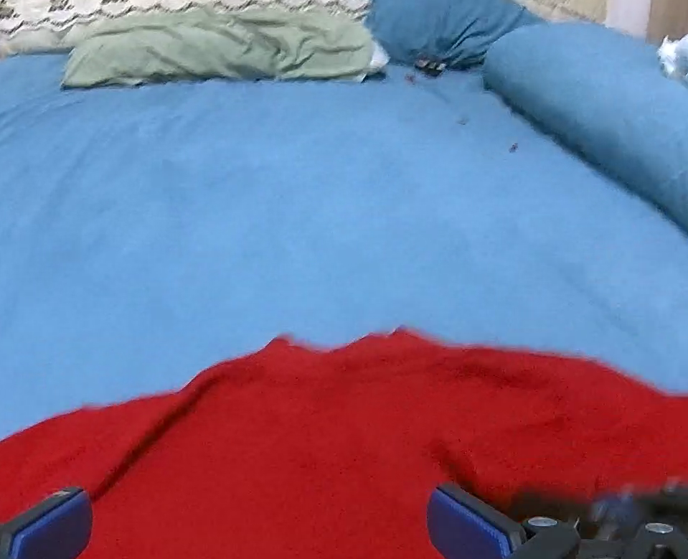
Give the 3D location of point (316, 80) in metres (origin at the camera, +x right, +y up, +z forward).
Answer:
(-0.041, 0.387, 0.984)

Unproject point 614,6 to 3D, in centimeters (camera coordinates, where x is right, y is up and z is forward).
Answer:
(84.0, 85.6, 131.8)

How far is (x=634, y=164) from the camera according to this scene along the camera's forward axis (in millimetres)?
641

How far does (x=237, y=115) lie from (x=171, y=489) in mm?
631

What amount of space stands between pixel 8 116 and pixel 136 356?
65.6 centimetres

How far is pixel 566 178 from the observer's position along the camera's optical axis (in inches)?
26.32

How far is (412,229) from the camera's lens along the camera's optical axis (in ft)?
1.599

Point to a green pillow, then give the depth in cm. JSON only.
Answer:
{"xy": [216, 49], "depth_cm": 95.1}

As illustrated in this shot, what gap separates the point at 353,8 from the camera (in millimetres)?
1271

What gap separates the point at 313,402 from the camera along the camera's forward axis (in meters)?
0.280

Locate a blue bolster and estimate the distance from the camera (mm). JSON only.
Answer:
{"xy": [661, 138], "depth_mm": 594}

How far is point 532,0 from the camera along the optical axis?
4.316ft

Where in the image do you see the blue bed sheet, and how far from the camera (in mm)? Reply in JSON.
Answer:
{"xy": [194, 217], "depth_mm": 460}

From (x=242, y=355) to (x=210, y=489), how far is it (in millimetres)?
104

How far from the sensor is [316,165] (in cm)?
59.6

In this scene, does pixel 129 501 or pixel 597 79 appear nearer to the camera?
pixel 129 501

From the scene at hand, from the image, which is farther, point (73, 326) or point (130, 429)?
point (73, 326)

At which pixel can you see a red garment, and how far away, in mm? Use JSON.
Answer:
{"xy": [266, 483], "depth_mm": 230}

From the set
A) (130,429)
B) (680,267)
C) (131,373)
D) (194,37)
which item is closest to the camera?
(130,429)

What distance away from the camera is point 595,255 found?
0.492 m
